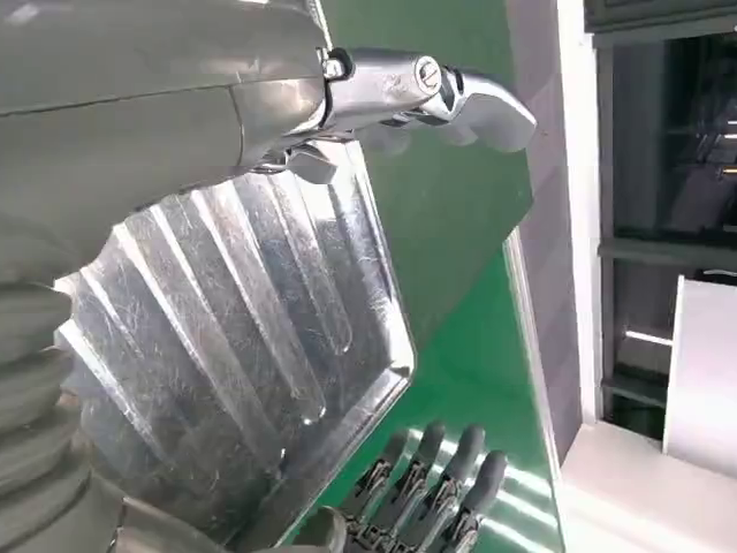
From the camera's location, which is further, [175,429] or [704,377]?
[704,377]

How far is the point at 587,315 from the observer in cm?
256.7

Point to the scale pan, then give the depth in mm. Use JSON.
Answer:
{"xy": [232, 347], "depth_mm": 266}

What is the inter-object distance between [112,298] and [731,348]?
244.3cm

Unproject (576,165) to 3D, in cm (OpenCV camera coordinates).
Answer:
(93.9, -50.5, 230.2)

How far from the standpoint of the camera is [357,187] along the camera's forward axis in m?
0.316

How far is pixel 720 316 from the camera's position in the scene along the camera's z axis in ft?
6.691

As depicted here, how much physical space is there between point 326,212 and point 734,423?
8.313ft

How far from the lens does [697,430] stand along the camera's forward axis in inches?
90.25

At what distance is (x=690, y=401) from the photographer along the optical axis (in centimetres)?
225.4

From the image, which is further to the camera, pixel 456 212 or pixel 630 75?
pixel 630 75

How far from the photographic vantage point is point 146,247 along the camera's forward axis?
8.63 inches

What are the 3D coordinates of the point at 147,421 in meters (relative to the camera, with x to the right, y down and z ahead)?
(-0.106, 0.070, 0.230)

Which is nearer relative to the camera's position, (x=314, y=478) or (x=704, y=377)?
(x=314, y=478)

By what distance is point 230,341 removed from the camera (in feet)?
0.868

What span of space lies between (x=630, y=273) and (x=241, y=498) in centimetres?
256.5

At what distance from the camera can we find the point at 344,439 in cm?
33.5

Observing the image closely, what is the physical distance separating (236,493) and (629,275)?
257.0 cm
